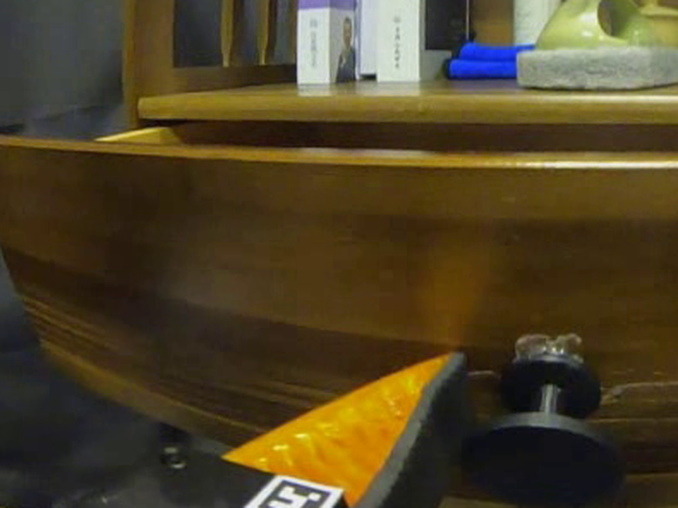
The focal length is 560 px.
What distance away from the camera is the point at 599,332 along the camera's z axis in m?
0.136

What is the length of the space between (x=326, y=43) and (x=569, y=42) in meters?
0.219

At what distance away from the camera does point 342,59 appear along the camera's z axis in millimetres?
427

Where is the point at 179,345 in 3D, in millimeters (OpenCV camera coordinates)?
(-67, 42, 215)

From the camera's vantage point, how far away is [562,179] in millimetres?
123

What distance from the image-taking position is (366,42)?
17.30 inches

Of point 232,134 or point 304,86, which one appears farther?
point 304,86

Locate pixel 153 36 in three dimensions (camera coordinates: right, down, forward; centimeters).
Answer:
(-13.5, -14.2, 33.2)

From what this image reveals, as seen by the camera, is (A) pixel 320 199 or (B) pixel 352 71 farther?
(B) pixel 352 71

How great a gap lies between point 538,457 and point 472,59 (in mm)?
362

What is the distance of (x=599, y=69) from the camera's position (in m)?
0.228

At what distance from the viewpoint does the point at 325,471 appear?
108 millimetres

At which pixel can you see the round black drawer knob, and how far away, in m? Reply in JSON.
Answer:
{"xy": [546, 436], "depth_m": 0.117}

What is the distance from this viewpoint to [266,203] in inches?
6.50

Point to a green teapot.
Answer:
(603, 21)

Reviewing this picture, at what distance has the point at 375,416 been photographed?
13.1cm

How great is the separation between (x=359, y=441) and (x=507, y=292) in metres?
0.060

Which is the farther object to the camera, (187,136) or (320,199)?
(187,136)
